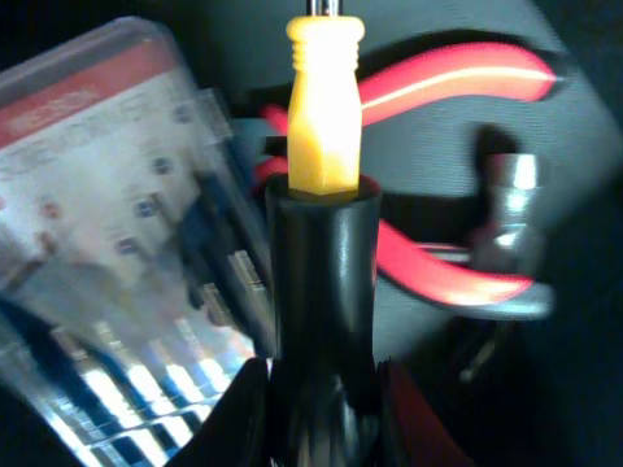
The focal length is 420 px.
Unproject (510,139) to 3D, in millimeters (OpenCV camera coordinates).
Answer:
(59, -28, 121)

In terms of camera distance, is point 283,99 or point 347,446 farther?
point 283,99

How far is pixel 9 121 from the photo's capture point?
9.8 cm

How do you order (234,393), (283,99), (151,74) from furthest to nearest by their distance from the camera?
(283,99) > (151,74) > (234,393)

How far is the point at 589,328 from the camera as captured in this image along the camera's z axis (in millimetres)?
127

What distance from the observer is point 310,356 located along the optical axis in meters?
0.076

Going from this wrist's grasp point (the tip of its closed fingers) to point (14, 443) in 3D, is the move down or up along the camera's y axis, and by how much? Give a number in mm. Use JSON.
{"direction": "down", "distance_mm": 32}

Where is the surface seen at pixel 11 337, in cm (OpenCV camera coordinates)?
(-7.7, 2.7, 11.1)

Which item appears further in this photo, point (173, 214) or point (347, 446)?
point (173, 214)

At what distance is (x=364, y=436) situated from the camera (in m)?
0.080

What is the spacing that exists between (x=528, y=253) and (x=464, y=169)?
30 millimetres

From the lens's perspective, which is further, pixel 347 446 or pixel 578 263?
pixel 578 263

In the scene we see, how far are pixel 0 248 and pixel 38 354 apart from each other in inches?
1.16

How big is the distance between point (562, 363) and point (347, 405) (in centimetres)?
8.6

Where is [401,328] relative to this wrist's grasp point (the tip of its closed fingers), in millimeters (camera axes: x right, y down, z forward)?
(25, -4, 36)

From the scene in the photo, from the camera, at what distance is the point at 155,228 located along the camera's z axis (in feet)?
0.355

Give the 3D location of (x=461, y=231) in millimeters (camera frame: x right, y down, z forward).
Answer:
(46, -1, 126)

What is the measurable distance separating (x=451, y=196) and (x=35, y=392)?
5.02 inches

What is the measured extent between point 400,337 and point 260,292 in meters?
0.048

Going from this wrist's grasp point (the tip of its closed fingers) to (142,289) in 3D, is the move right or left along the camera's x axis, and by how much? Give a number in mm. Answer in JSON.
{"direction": "left", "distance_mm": 48}

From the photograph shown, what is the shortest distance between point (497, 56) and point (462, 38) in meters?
0.015

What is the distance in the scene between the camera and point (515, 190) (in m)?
0.111

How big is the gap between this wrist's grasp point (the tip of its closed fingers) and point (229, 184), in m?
0.053

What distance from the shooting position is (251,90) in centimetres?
11.6

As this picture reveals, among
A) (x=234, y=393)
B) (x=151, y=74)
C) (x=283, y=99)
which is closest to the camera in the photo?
(x=234, y=393)

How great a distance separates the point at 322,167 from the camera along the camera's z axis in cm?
7.3

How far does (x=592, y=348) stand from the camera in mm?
123
